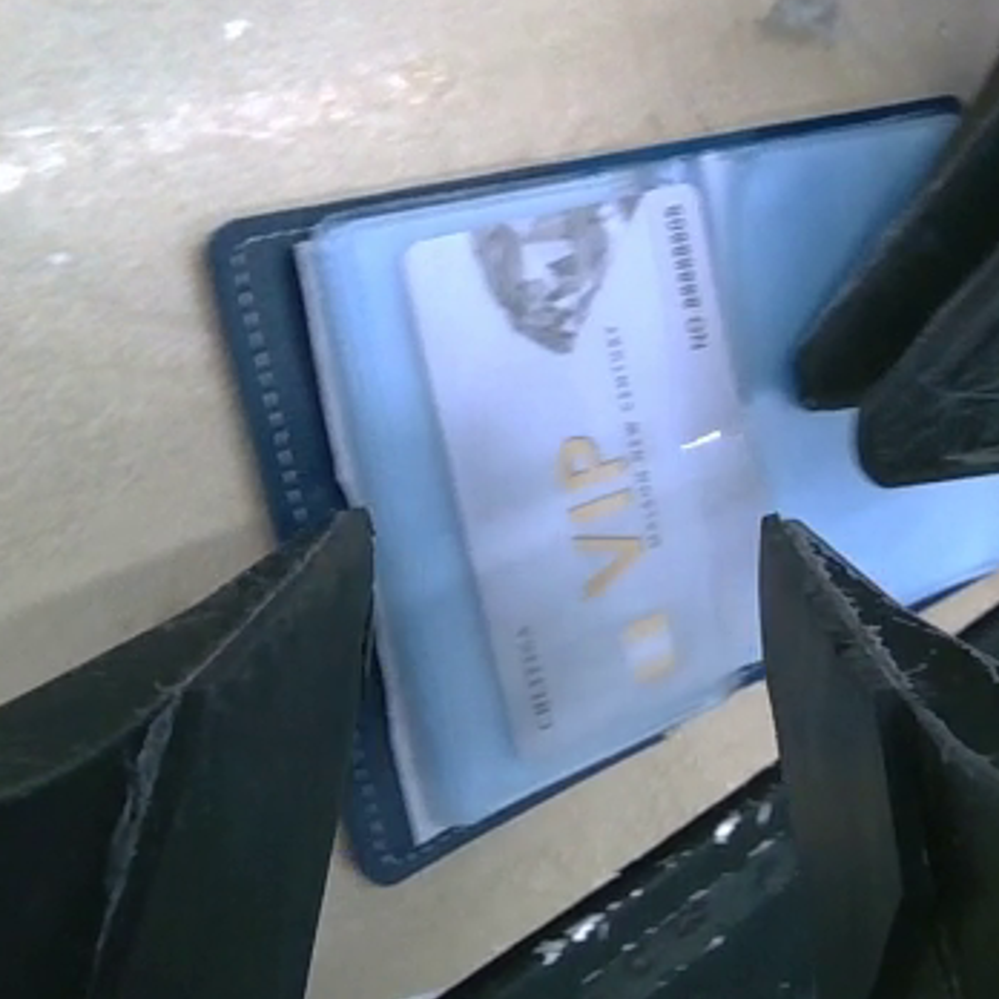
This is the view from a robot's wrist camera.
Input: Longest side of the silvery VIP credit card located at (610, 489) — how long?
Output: 9 cm
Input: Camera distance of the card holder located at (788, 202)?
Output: 21 cm
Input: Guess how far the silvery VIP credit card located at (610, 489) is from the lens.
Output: 19 cm
